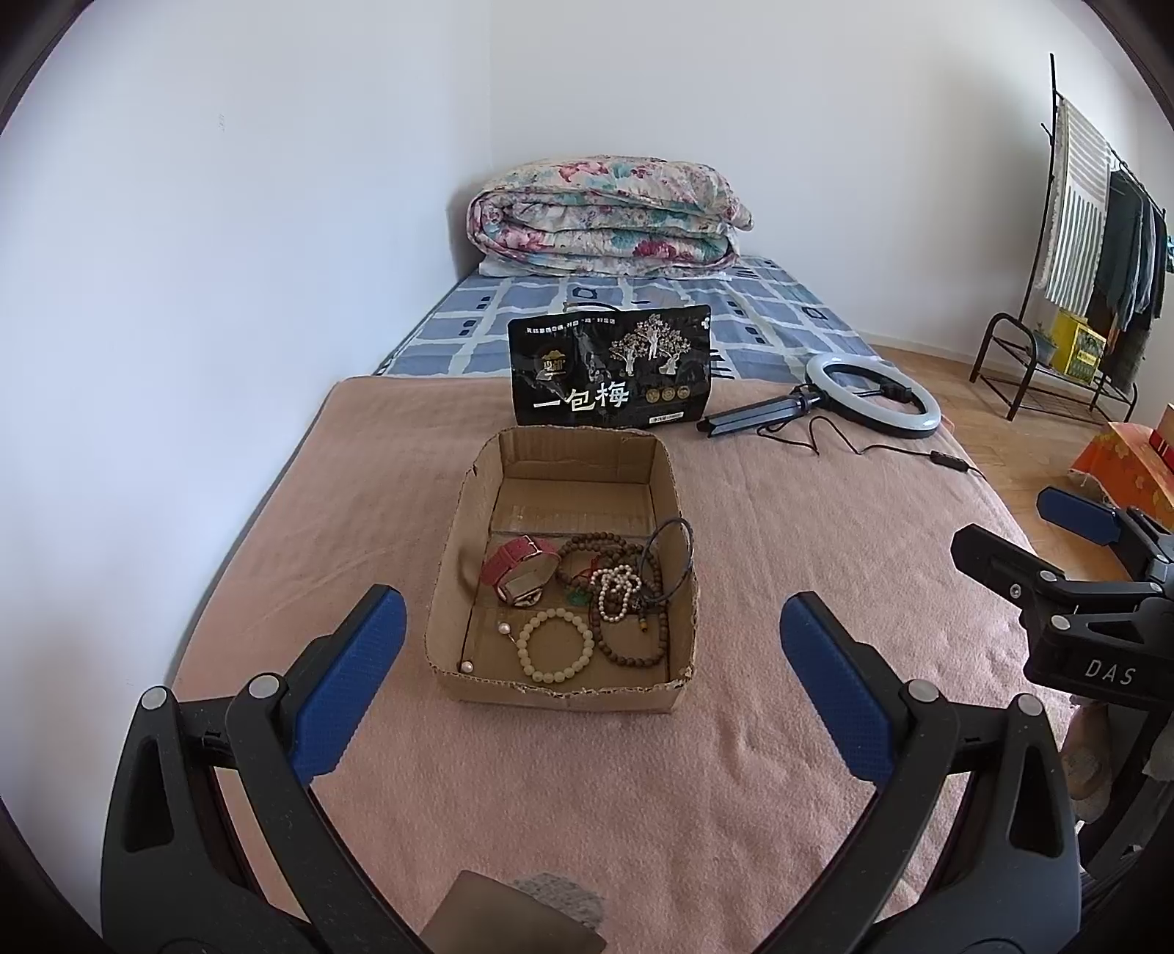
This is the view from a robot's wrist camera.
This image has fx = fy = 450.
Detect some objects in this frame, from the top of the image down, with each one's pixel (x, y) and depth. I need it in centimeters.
folded floral quilt: [607, 215]; 103.5 cm
black snack bag: [644, 368]; 51.3 cm
white ring light: [819, 368]; 66.5 cm
cardboard box: [555, 484]; 46.3 cm
brown bead necklace: [613, 551]; 38.5 cm
red strap watch: [518, 572]; 36.0 cm
white pearl bracelet: [623, 581]; 35.2 cm

